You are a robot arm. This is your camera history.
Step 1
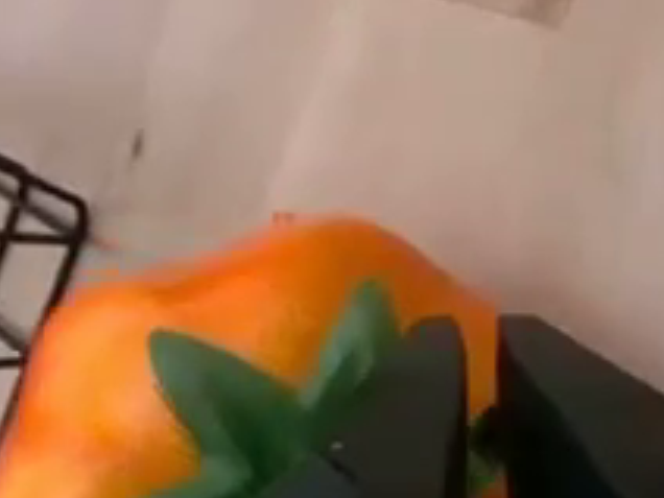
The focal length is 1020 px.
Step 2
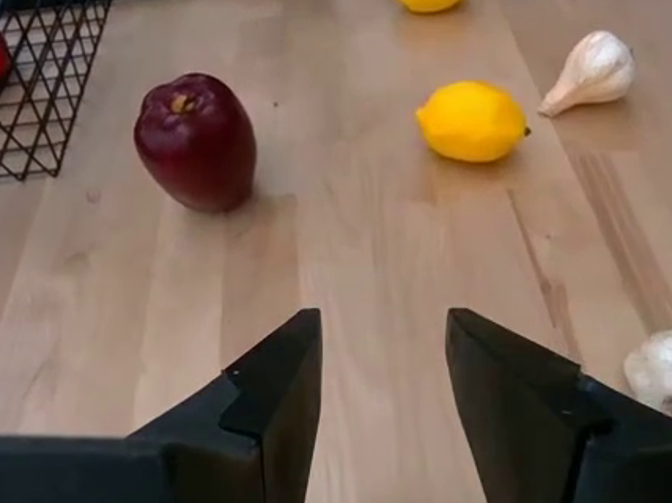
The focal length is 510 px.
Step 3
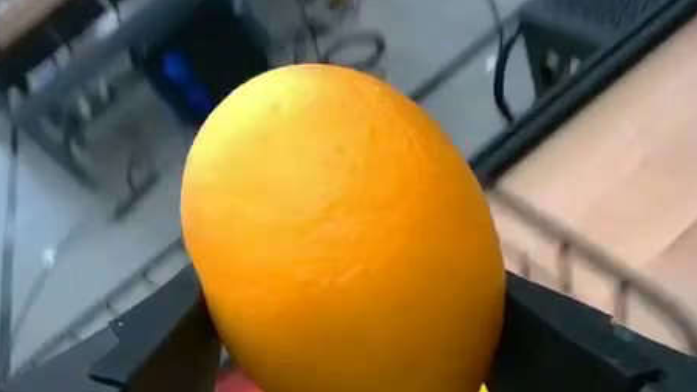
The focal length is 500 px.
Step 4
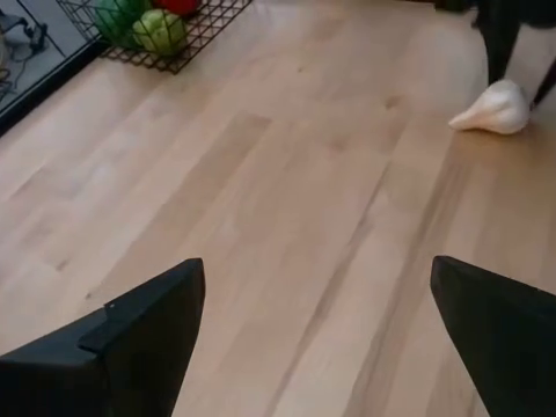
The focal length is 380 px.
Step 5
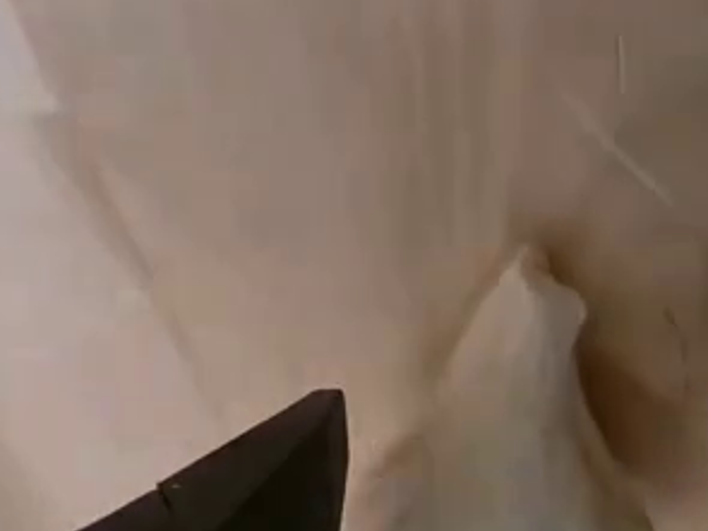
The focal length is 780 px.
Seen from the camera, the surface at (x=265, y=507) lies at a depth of 3.0 inches.
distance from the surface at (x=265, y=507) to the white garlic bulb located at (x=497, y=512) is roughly 1.6 inches
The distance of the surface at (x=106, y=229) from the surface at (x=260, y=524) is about 2.8 inches.
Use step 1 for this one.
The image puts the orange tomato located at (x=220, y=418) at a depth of 4.4 inches.
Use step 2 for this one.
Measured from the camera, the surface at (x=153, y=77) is 17.1 inches away.
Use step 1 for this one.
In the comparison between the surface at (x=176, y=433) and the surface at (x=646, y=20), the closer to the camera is the surface at (x=176, y=433).
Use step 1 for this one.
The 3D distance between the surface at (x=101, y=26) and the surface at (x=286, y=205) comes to 3.0 inches.
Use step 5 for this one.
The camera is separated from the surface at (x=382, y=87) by 4.0 inches.
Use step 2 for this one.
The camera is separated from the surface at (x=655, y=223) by 12.2 inches.
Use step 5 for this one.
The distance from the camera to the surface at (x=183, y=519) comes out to 2.8 inches.
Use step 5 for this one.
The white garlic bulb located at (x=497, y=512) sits 4.1 inches from the camera.
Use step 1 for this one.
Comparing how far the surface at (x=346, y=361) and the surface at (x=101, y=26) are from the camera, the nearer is the surface at (x=346, y=361).
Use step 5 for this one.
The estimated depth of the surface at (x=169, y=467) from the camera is 6.6 inches.
